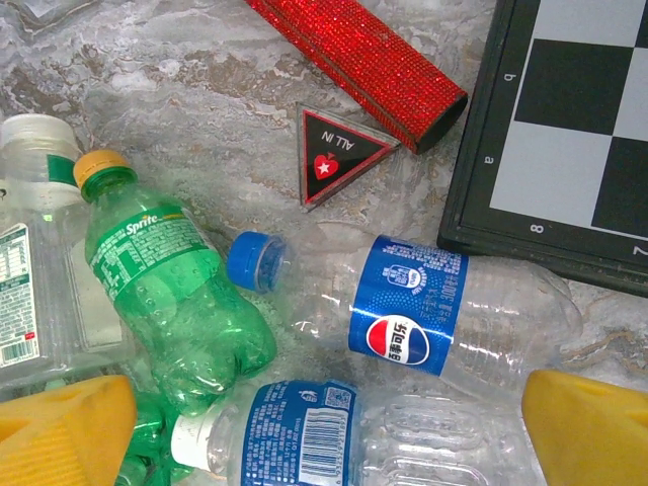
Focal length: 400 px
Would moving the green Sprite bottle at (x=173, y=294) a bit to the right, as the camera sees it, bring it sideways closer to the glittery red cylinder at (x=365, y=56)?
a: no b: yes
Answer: b
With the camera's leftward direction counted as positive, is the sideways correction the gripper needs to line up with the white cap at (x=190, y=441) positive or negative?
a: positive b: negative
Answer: a
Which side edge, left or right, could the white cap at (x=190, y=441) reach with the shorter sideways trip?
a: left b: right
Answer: a
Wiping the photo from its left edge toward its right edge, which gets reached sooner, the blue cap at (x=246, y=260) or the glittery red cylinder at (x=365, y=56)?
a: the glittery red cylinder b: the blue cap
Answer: b
